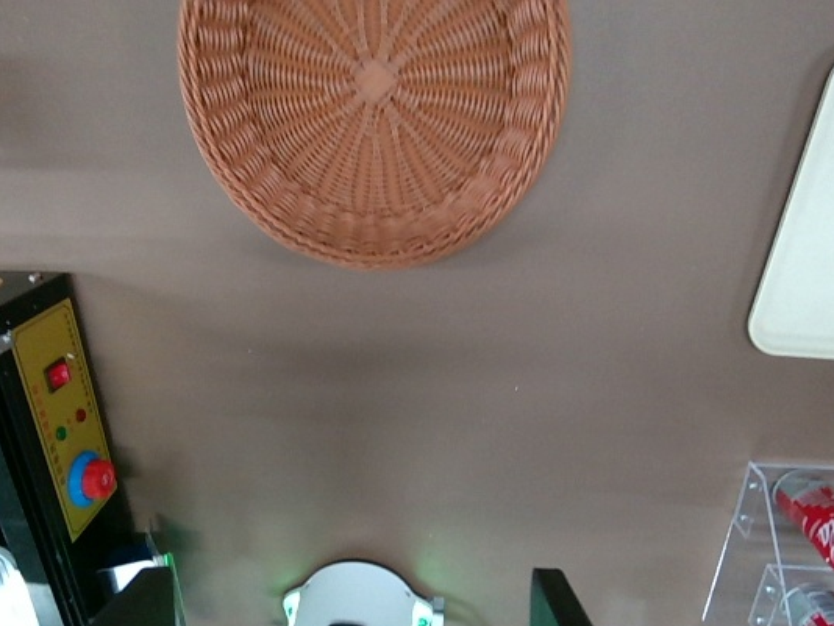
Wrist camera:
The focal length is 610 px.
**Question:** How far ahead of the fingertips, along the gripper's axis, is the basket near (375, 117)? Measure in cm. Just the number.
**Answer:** 38.4

